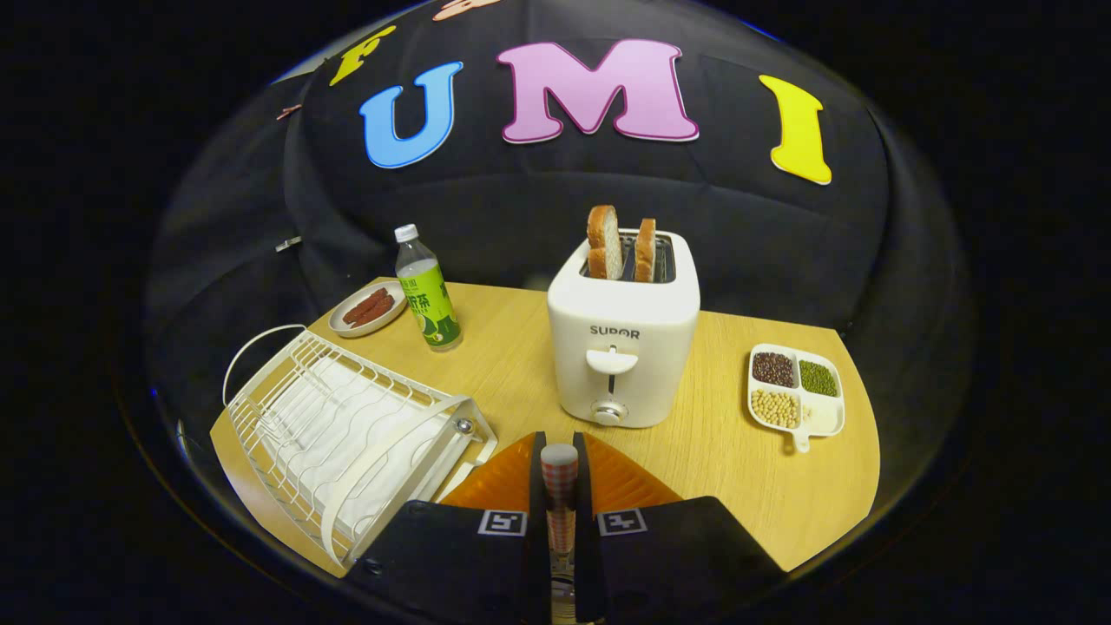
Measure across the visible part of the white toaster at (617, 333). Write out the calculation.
Real size ~ 11.4 cm
Edges: (552, 341), (696, 324)
Size in the image = sqrt((696 - 552)**2 + (341 - 324)**2) = 145 px
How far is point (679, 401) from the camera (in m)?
0.298
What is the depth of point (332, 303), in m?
0.770
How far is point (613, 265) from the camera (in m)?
0.275
